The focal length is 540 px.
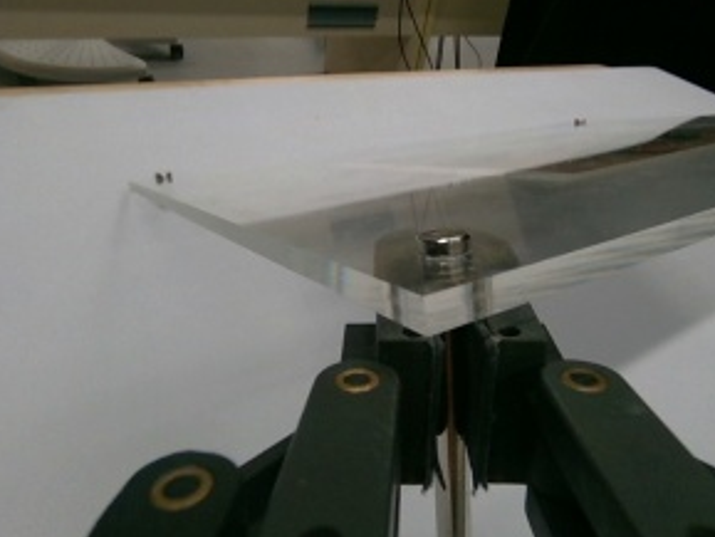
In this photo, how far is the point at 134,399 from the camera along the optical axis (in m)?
0.179

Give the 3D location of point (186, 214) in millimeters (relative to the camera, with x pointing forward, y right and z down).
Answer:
(247, -77, -25)

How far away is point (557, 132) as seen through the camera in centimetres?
40.7

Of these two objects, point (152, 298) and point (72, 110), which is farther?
point (72, 110)

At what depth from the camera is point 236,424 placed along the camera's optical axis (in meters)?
0.177

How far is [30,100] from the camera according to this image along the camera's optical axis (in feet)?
1.100

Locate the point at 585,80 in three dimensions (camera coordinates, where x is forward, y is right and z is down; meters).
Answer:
(0.524, 0.228, -0.188)

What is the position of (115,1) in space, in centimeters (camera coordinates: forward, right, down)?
(118.7, -52.7, -58.3)

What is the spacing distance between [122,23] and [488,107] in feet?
3.613

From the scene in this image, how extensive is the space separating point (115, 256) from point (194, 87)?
0.192 m

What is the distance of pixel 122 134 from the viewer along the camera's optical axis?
315 mm

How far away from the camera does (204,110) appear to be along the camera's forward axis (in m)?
0.355

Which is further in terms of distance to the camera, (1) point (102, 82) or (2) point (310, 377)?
(1) point (102, 82)

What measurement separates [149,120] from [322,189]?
128mm

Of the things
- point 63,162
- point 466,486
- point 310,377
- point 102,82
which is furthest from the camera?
point 102,82

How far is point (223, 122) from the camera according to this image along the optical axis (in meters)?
0.346

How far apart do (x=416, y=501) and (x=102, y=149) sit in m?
0.249

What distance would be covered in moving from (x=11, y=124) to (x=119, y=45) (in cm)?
176.5

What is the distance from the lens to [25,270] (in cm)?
21.9

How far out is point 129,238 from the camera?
243 mm

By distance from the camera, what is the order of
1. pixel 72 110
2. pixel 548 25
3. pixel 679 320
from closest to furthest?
pixel 679 320, pixel 72 110, pixel 548 25

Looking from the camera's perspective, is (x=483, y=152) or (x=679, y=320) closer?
(x=679, y=320)

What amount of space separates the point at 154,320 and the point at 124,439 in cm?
5.1
